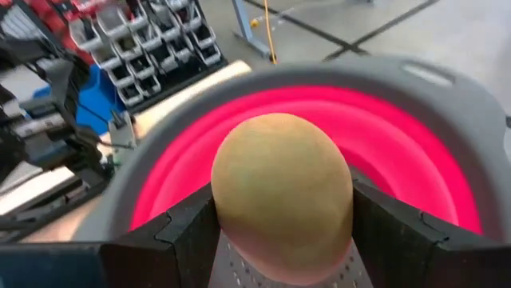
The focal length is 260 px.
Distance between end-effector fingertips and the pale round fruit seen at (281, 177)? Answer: 3.1 cm.
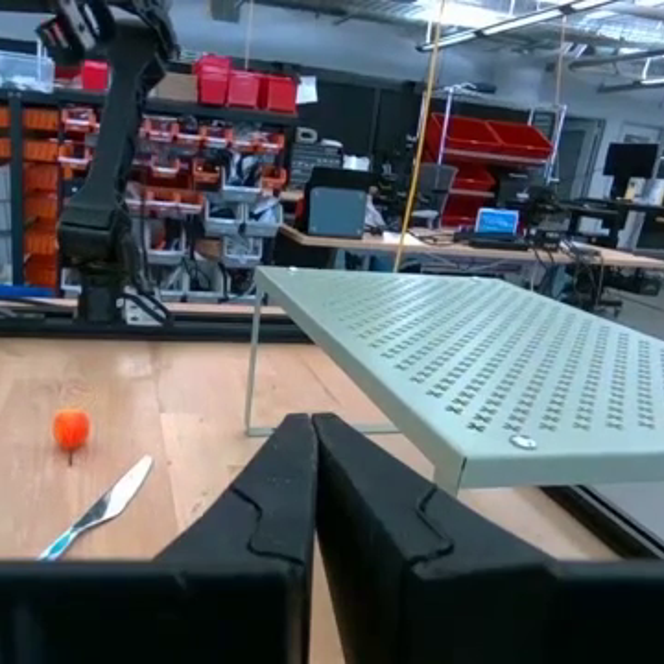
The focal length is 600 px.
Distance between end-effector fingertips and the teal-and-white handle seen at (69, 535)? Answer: 31.1 cm.
